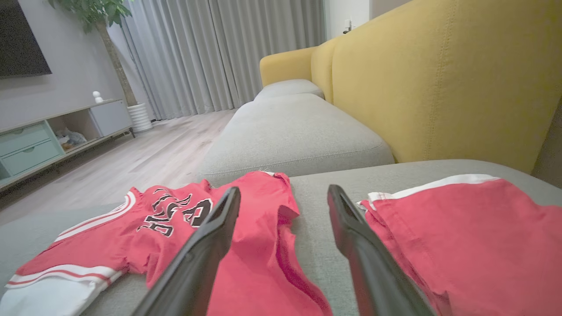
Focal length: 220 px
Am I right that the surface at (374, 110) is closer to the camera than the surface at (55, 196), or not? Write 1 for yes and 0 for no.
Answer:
1
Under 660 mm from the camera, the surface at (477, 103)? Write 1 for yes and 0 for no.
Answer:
1
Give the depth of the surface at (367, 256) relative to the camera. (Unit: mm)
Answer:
70
